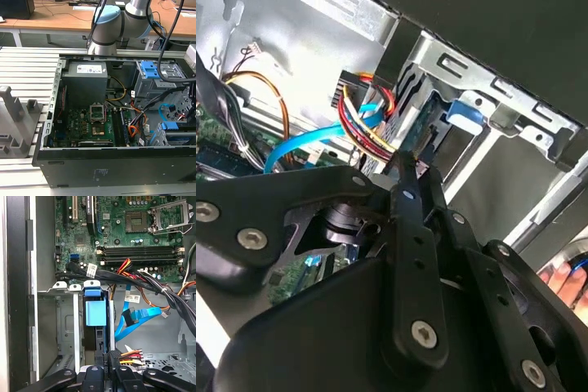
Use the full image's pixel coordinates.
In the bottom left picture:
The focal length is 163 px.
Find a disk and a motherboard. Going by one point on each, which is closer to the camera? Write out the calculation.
Disk: at (95, 318), depth: about 17.0 cm
Motherboard: at (129, 229), depth: about 31.1 cm
Compare the depths: 17.0 < 31.1
Closer: disk
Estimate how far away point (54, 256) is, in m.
0.302
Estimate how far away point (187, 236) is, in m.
0.318
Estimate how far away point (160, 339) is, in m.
0.322
